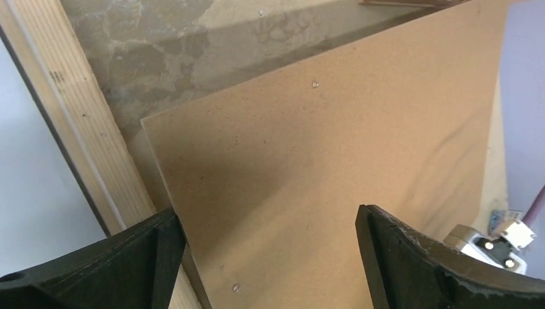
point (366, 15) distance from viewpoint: 284 millimeters
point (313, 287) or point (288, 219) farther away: point (313, 287)
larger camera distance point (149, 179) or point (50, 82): point (149, 179)
